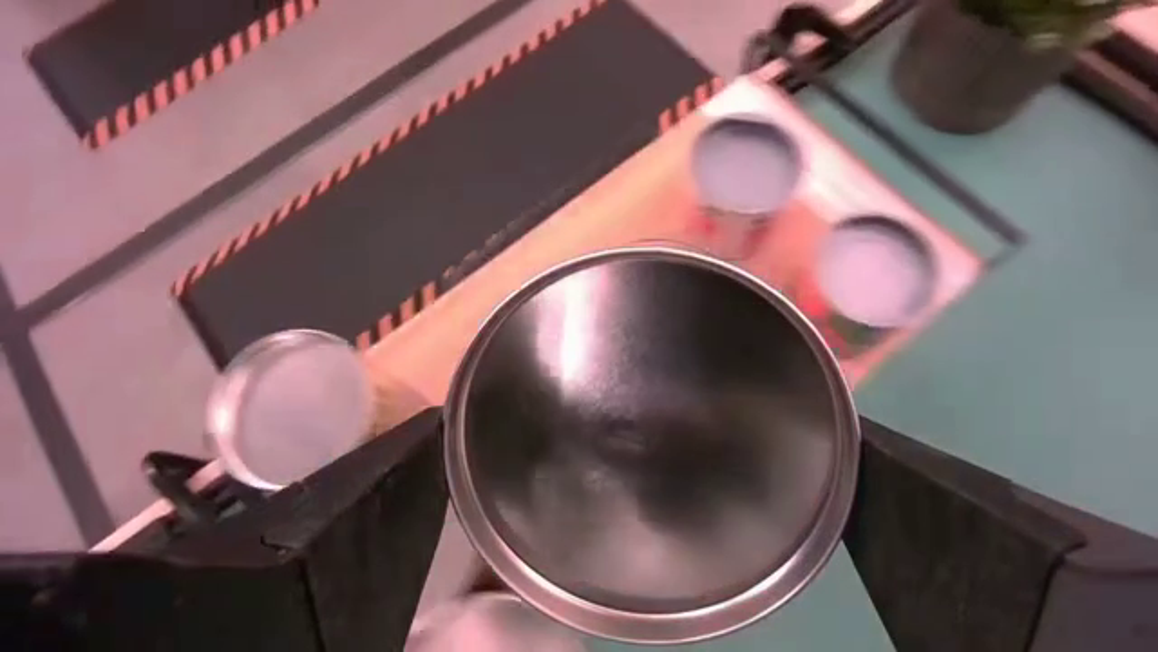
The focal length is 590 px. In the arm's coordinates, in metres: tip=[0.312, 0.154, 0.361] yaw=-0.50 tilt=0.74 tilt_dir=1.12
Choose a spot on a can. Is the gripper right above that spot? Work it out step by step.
Can: pixel (862, 292)
Going straight down, the gripper lands at: (638, 433)
Offset right in the image ≈ 0.121 m
Offset up in the image ≈ 0.105 m
Image right, in the arm's axes = (cos(yaw), sin(yaw)) = (cos(-0.50), sin(-0.50)) = (0.878, -0.479)
Image up, in the arm's axes = (-sin(yaw), cos(yaw)) = (0.479, 0.878)
Move = offset right × image right + offset up × image up = 0.121 × (0.878, -0.479) + 0.105 × (0.479, 0.878) = (0.157, 0.034) m
New position = tip + move = (0.312, 0.154) + (0.157, 0.034) = (0.469, 0.188) m
Length of the move = √(0.157² + 0.034²) = 0.161 m
Lined up (within 0.02 m)? 0.161 ≥ 0.02, so no
